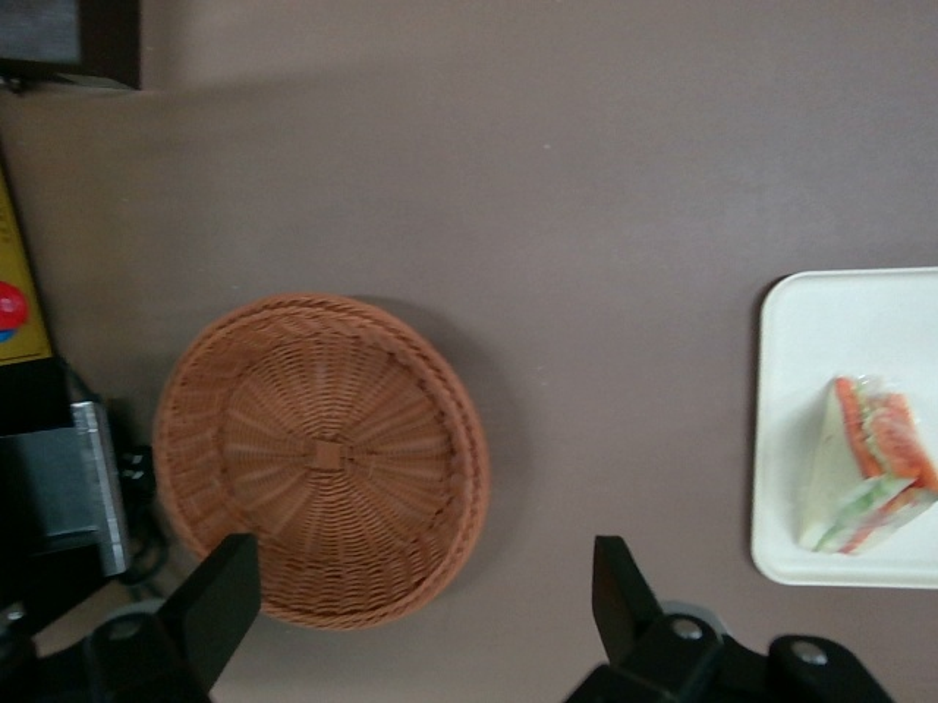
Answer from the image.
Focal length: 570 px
[request] does the gripper need to shift right to line up with the round reddish-brown basket located at (315, 456)
Reply YES or NO.
[reply] NO
[request] How far in front of the end effector tip, along its axis, is the round reddish-brown basket located at (315, 456)?
[reply] about 33.4 cm
